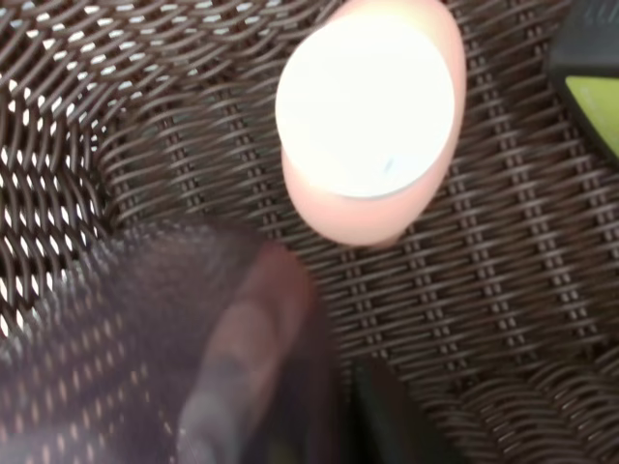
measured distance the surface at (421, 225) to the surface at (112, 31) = 124 mm
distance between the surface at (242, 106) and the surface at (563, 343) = 134 mm
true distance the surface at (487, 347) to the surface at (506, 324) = 10 mm
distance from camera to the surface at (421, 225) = 198 mm
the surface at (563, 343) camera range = 189 mm
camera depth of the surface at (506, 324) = 192 mm
